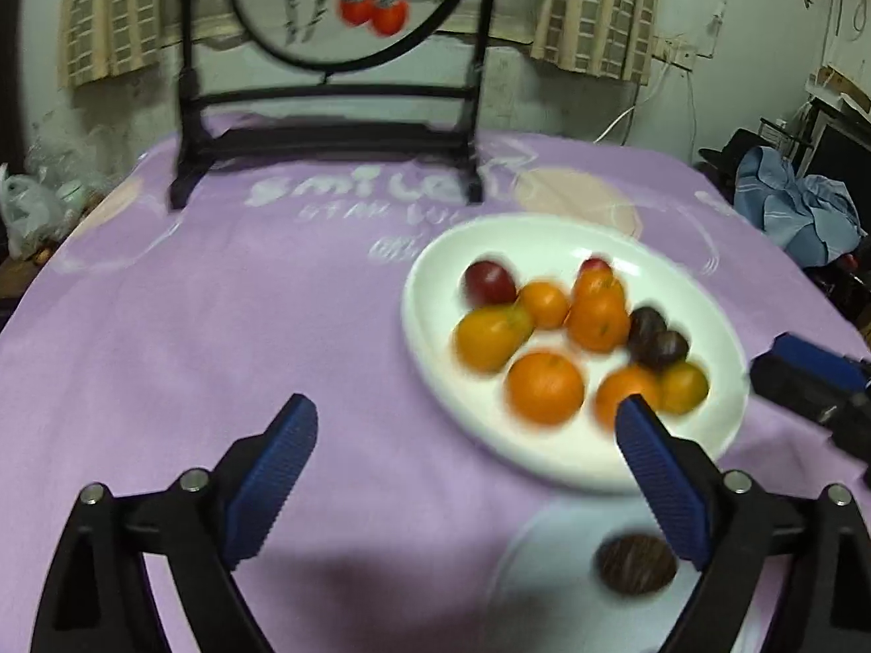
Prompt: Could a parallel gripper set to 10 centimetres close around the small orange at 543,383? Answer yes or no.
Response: yes

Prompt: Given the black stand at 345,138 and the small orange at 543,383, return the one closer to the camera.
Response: the small orange

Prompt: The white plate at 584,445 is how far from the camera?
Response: ~21.5 centimetres

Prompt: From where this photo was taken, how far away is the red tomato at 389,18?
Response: ~34.2 centimetres

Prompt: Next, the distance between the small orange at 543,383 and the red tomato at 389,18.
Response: ~36.7 centimetres

